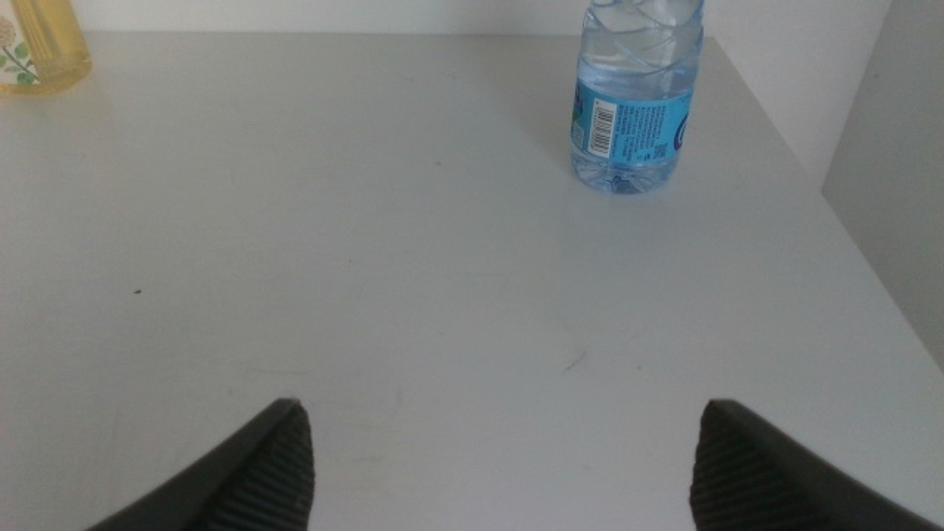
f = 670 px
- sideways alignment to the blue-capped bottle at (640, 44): right 0.079 metres
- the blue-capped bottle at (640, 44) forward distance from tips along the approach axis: 0.259 metres
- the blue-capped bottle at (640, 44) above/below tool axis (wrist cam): up 0.057 metres
